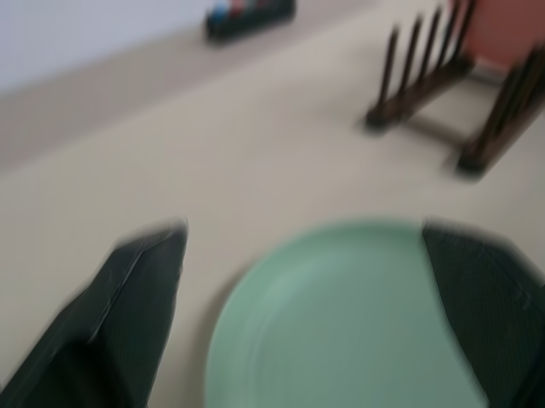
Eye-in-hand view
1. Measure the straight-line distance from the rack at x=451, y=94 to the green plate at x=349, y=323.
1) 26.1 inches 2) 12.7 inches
2)
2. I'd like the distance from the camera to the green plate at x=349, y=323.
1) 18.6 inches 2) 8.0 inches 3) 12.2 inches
2)
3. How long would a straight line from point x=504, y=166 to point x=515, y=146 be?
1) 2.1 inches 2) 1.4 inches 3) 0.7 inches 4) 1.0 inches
2)
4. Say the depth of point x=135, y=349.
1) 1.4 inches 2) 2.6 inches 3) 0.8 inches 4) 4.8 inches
2)
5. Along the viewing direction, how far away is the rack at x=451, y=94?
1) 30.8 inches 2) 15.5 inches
2)
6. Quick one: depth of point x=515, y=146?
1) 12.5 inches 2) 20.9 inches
1)
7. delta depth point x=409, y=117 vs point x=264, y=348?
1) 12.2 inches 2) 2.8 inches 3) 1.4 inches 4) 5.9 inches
4)
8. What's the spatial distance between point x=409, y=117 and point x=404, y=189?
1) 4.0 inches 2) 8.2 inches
1)
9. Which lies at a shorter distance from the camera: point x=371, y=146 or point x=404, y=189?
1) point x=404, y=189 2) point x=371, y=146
1)
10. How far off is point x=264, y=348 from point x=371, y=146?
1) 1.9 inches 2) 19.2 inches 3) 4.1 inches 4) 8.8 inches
4)
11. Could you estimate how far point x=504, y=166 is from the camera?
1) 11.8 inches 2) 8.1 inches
1)
